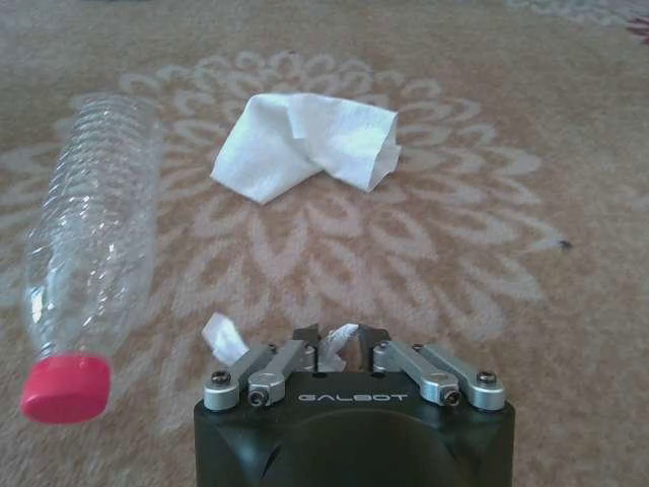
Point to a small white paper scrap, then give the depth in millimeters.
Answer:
(339, 343), 209 millimeters

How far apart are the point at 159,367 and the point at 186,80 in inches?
12.80

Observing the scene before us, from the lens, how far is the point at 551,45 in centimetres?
53.1

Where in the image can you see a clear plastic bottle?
(92, 233)

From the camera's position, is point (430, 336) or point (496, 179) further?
point (496, 179)

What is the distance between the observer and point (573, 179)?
1.097 ft

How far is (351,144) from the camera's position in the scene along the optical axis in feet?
1.00

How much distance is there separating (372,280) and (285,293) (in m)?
0.06

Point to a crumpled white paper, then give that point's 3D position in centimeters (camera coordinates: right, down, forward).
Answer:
(304,143), at (-1.1, -7.8, 30.3)

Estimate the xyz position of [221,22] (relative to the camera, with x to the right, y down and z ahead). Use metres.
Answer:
(-0.133, -0.302, 0.534)

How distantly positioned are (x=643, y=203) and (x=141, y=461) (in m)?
0.39

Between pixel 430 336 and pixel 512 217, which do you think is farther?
pixel 512 217

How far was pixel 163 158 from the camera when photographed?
328 millimetres

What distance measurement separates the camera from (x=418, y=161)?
340mm

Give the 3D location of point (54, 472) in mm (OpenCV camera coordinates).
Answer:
(-118, 101, 174)

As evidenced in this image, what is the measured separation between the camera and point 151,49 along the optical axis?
470mm

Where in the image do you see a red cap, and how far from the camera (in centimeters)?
(66, 389), 15.7 centimeters

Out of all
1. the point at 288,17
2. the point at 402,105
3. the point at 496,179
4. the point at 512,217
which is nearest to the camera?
the point at 512,217

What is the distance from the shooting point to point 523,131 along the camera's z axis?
382 mm

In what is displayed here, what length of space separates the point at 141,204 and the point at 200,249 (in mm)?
66

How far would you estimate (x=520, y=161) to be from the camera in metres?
0.35
